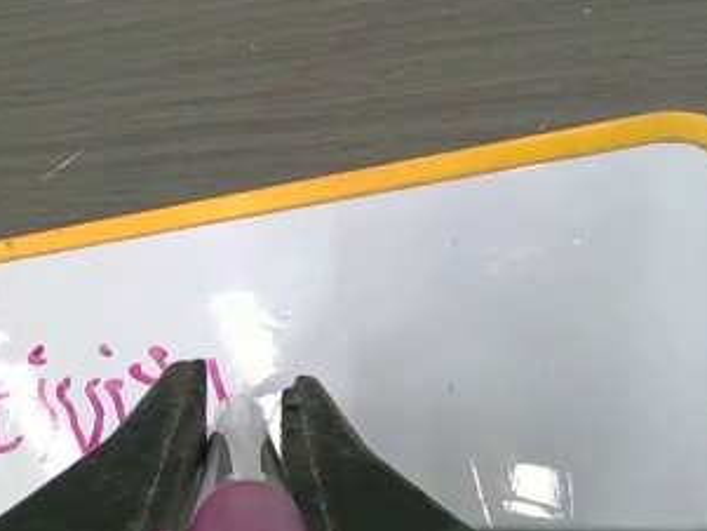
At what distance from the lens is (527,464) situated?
194mm

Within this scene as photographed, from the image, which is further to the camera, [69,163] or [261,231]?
[69,163]

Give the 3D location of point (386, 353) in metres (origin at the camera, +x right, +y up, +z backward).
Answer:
(0.007, -0.019, -0.201)

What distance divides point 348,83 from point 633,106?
12.1 centimetres

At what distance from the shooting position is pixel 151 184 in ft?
1.39

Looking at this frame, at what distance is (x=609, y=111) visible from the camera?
14.09 inches

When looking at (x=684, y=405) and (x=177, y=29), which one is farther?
(x=177, y=29)

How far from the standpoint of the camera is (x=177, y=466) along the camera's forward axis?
0.10m

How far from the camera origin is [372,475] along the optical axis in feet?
0.33

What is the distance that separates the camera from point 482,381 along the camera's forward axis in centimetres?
19.5

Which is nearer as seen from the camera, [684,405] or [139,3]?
[684,405]

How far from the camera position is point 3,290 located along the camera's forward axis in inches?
9.12

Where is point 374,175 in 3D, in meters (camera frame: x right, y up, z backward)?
(0.004, 0.019, -0.198)

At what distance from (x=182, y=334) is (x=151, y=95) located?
0.26 m

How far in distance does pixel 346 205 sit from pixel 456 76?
0.672 feet

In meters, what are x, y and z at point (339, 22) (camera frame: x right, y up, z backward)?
(-0.007, 0.112, -0.428)

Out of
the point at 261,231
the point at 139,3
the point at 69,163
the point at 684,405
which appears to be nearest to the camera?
the point at 684,405

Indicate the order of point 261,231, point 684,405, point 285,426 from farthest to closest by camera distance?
point 261,231, point 684,405, point 285,426

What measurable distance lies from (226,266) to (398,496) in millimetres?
125

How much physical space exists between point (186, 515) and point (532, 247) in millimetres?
108

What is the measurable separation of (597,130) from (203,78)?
0.958 feet

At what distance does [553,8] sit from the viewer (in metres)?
0.39

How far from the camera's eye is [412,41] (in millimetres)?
408
